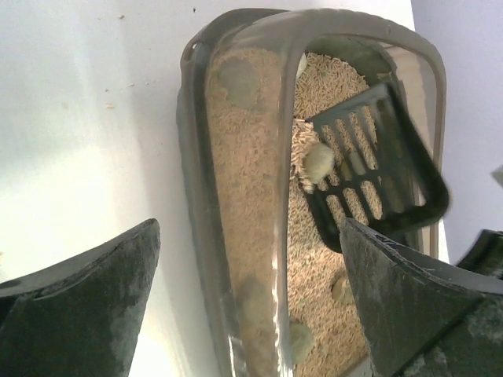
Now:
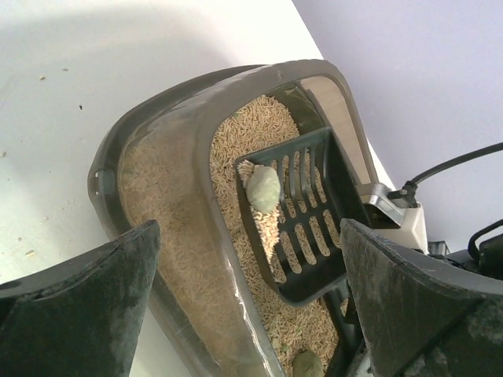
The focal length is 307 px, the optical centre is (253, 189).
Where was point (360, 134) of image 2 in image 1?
[438, 135]
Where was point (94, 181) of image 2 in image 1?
[190, 51]
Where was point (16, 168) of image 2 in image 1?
[127, 31]
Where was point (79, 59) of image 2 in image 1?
out of view
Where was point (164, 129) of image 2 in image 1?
[268, 23]
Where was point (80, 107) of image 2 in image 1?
[194, 10]
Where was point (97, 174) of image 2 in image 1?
[194, 46]
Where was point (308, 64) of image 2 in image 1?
[415, 37]
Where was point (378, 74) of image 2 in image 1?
[472, 109]
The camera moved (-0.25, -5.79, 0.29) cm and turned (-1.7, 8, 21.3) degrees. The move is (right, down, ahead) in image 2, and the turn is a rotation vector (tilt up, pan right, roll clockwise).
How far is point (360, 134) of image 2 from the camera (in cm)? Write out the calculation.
In image 1: (438, 135)
Lens distortion: small
With the camera's turn undone = (438, 135) rotated by (1.7, -8, -21.3) degrees = (355, 77)
Shift in y = 77 - 134 = -57 px
Pixels from centre = 77 - 189 = -112 px
Depth = (focal length * move down - pixels from centre * move ahead) / shift = (307 * (-5.79) - (-112) * 0.29) / (-57) = (-1777.53 - (-32.48)) / (-57) = -1745.05 / (-57) = 30.6 cm
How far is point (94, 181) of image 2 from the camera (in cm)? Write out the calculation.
In image 1: (190, 51)
Lens distortion: small
With the camera's turn undone = (190, 51) rotated by (1.7, -8, -21.3) degrees = (92, 75)
Shift in y = 75 - 181 = -106 px
Pixels from centre = 75 - 189 = -114 px
Depth = (focal length * move down - pixels from centre * move ahead) / shift = (307 * (-5.79) - (-114) * 0.29) / (-106) = (-1777.53 - (-33.06)) / (-106) = -1744.47 / (-106) = 16.5 cm
